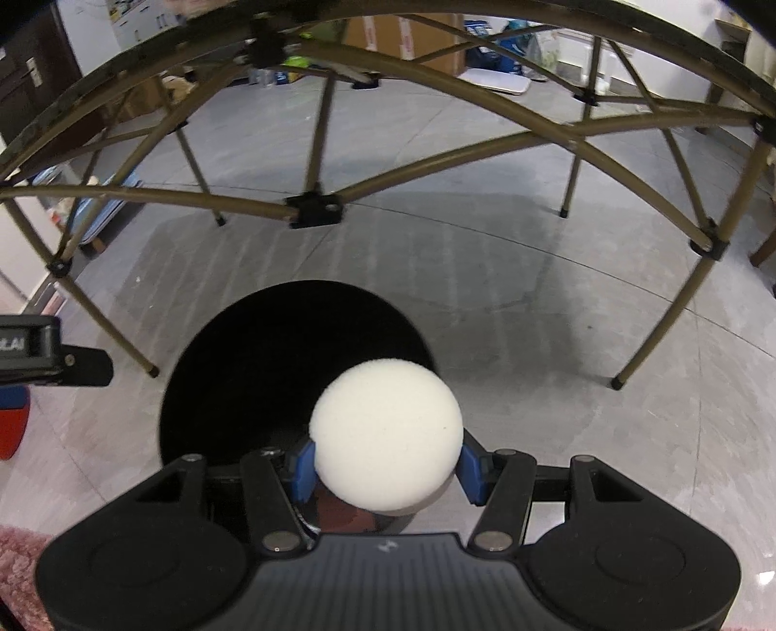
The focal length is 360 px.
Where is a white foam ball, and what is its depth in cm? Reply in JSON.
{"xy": [385, 434], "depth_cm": 11.1}
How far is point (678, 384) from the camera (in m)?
0.486
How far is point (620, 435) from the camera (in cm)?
46.0
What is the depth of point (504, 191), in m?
0.769
